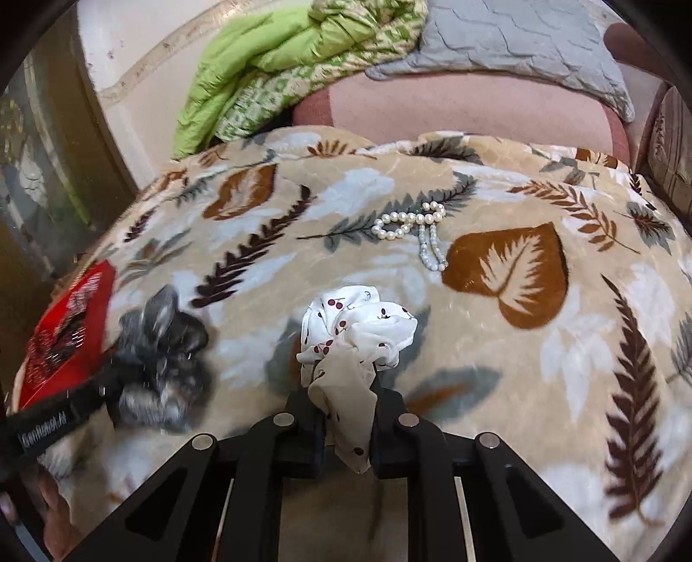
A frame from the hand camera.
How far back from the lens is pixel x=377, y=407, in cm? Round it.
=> Maybe 8 centimetres.
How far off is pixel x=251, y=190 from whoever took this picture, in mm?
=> 373 millimetres.
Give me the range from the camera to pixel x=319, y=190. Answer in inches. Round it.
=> Roughly 13 inches from the viewpoint.
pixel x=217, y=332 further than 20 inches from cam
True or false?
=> False.
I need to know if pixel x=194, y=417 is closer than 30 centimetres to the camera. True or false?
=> True.
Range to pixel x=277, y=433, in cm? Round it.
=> It's 7 centimetres away.
